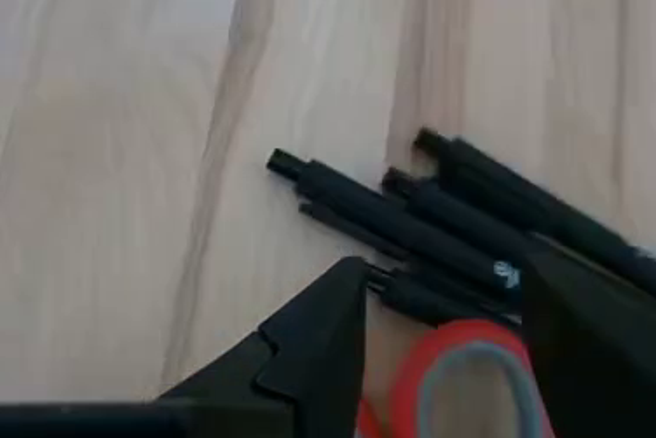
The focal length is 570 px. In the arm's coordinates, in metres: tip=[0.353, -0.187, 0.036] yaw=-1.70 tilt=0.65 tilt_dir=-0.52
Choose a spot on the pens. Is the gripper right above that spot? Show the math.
Pens: pixel (524, 232)
Where the gripper would land: (394, 283)
Gap right in the image ~ 0.037 m
Gap up in the image ~ 0.013 m
Image right, in the arm's axes = (cos(yaw), sin(yaw)) = (cos(-1.70), sin(-1.70)) = (-0.129, -0.992)
Image up, in the arm's axes = (-sin(yaw), cos(yaw)) = (0.992, -0.129)
Move = gap right * image right + gap up * image up = 0.037 * (-0.129, -0.992) + 0.013 * (0.992, -0.129) = (0.008, -0.038) m
New position = tip + move = (0.353, -0.187) + (0.008, -0.038) = (0.361, -0.225) m
Distance to move = sqrt(0.008**2 + (-0.038)**2) = 0.039 m
Lined up (within 0.02 m)? 0.039 >= 0.02, so no
